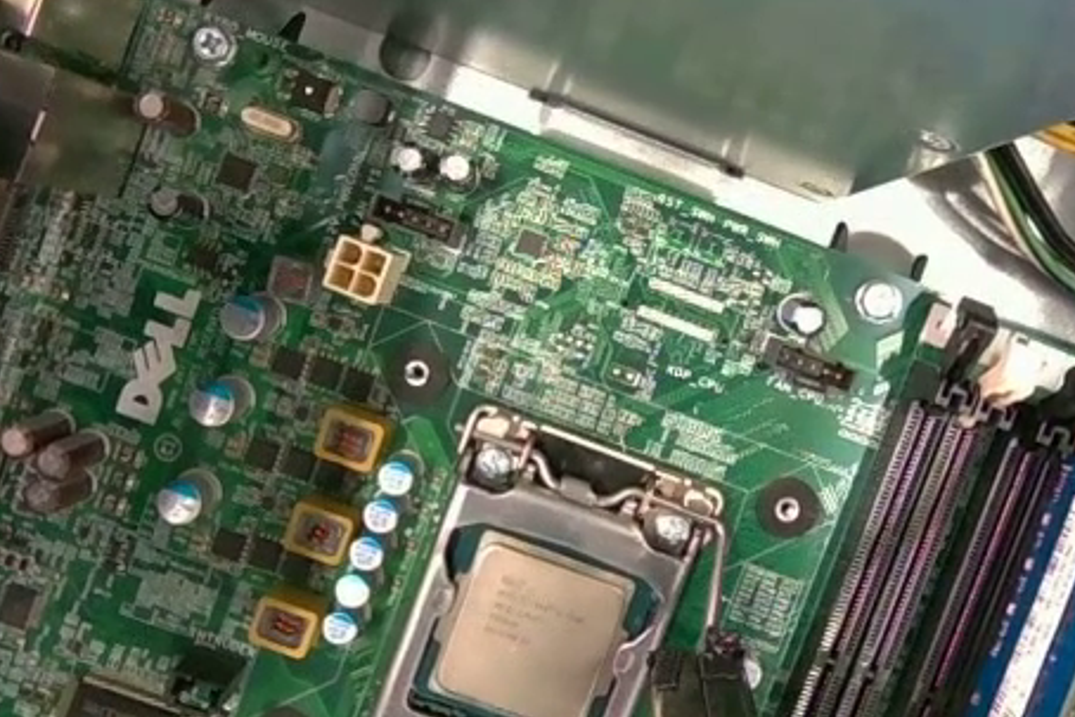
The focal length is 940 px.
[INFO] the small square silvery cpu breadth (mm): 31
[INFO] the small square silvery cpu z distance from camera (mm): 174
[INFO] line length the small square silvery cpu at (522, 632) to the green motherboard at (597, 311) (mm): 62
